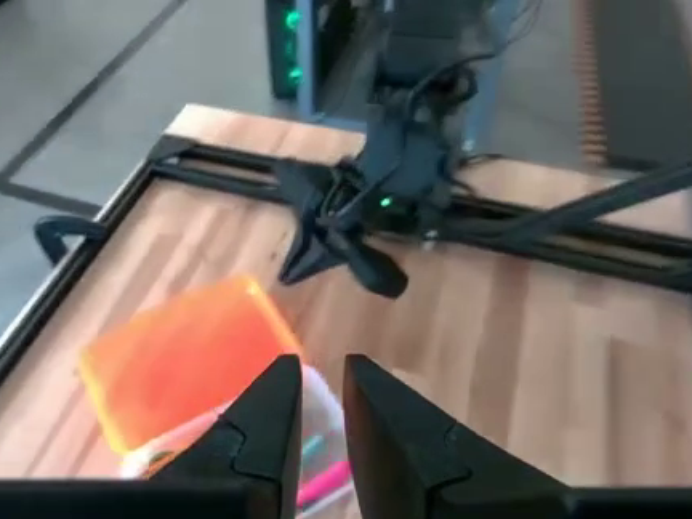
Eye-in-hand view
My camera shows the pink pen; should I move up or down in this frame to point straight at it?
Down.
is the pink pen on the gripper's right side
Yes.
What distance along the pointing axis separates the jaws from the pink pen?
309 millimetres.
